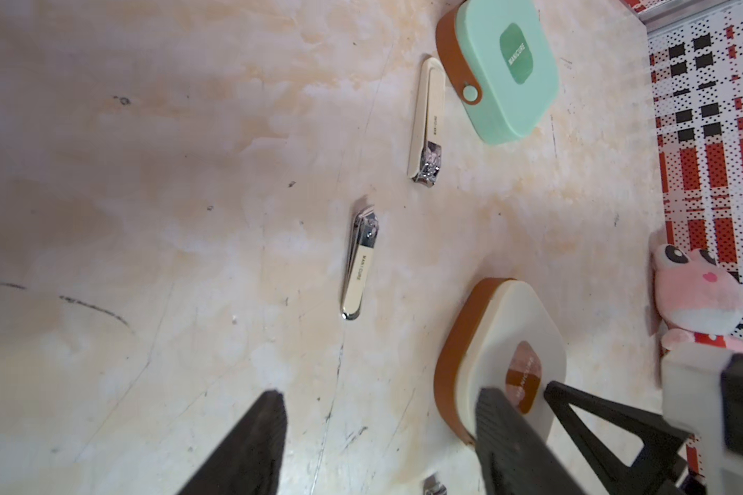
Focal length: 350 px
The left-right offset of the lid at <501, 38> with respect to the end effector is 4 inches right.
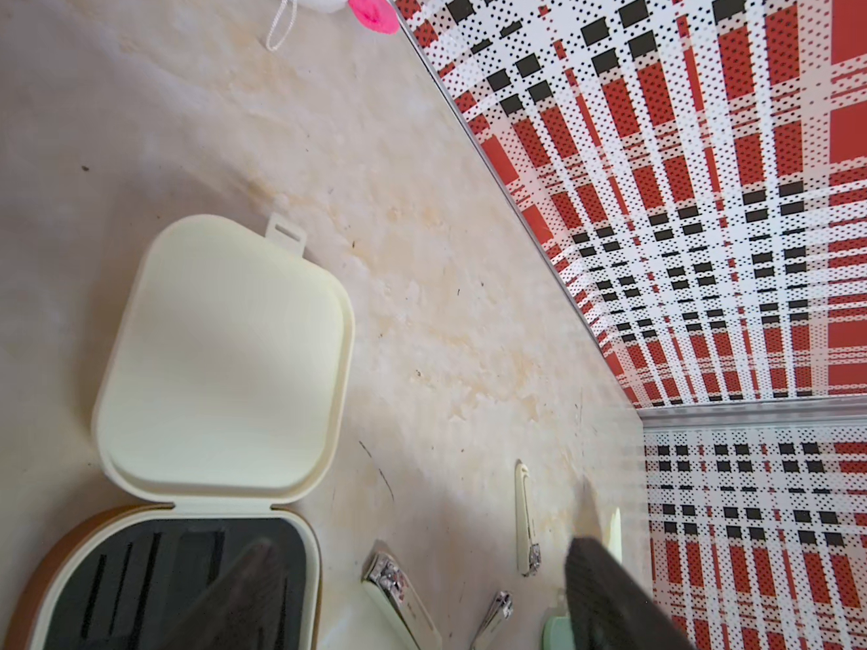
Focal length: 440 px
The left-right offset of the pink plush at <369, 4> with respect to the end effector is 1 inch left.
